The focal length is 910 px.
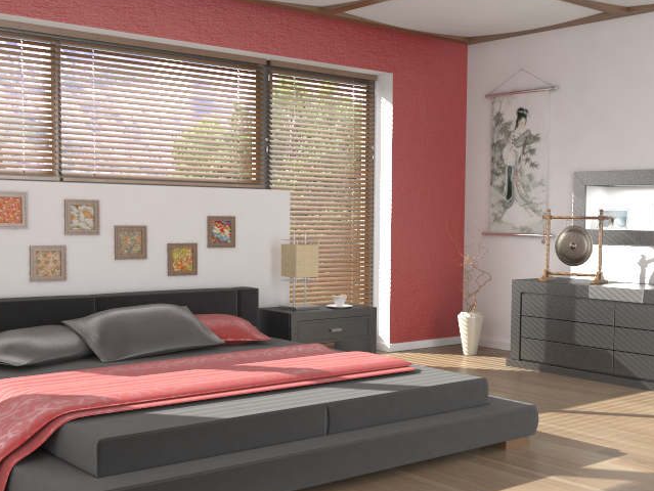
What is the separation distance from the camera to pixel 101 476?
2.95 metres

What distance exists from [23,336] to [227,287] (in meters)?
1.60

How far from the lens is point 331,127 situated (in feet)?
22.0

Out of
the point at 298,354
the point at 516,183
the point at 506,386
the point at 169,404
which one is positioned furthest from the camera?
the point at 516,183

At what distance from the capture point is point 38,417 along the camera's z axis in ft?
10.5

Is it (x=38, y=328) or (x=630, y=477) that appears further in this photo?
(x=38, y=328)

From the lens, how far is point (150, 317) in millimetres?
4771

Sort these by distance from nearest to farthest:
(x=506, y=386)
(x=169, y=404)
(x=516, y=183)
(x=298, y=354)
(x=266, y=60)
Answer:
(x=169, y=404) → (x=298, y=354) → (x=506, y=386) → (x=266, y=60) → (x=516, y=183)

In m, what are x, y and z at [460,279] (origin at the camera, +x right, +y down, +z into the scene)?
(1.09, 0.28, 7.34)

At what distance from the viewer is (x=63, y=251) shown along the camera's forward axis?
5.23m

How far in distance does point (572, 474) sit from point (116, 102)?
3582mm

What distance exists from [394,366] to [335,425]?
2.37ft

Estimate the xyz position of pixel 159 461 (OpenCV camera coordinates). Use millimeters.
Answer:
(-562, 728, 3070)

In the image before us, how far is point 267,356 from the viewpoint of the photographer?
14.7 ft

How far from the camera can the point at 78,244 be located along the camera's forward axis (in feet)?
17.4

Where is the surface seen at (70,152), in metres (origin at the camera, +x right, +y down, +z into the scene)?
(-1.53, -0.55, 5.60)

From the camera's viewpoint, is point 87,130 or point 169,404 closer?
point 169,404

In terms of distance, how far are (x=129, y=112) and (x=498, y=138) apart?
9.33 feet

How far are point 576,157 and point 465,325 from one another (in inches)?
58.0

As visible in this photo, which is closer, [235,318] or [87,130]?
[235,318]

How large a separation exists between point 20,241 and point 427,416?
2.56 metres

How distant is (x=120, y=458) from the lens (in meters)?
2.98

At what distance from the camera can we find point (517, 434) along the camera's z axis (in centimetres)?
397
